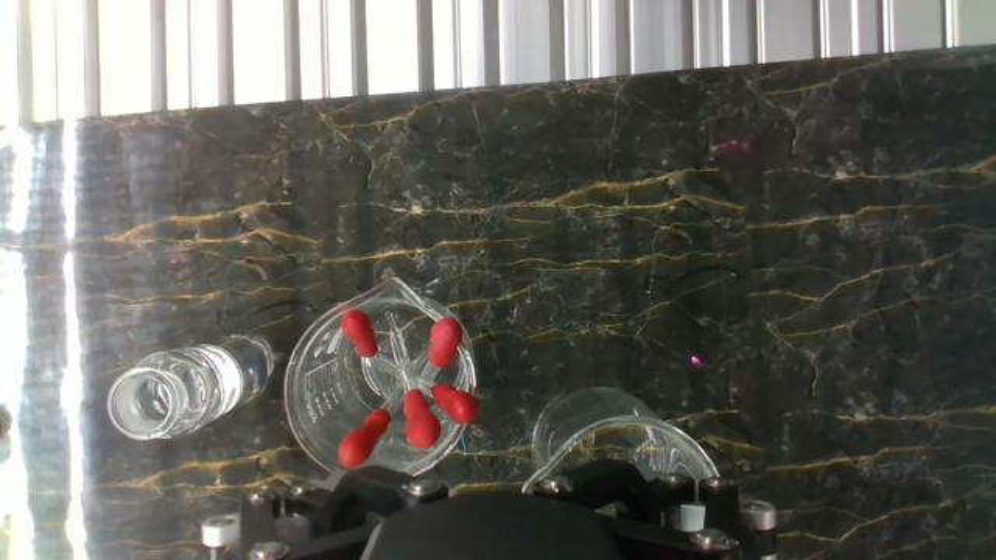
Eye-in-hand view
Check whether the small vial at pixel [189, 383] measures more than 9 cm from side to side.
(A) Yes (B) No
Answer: B
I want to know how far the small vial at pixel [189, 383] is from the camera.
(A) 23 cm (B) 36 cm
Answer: B
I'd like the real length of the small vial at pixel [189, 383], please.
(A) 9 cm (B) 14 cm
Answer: A
